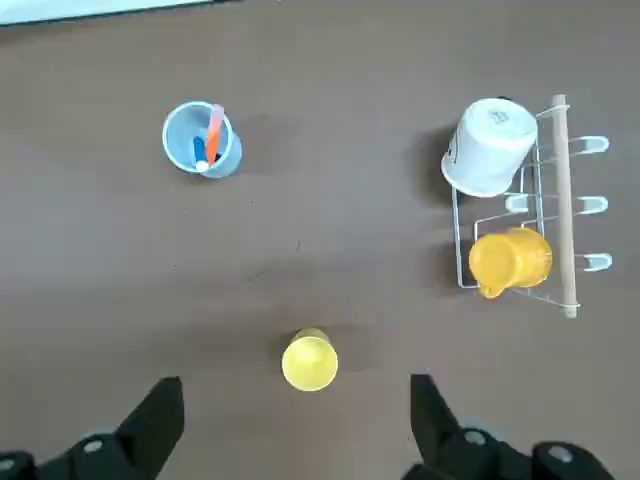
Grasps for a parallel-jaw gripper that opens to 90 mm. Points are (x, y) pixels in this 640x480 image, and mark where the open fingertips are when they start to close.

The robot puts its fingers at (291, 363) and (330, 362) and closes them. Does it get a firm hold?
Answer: No

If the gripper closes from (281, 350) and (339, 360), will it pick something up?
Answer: Yes

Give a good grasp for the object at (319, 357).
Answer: [[279, 351], [340, 356]]

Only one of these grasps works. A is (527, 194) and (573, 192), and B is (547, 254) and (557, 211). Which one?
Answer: A

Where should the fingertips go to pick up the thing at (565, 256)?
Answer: [[527, 207], [574, 202]]

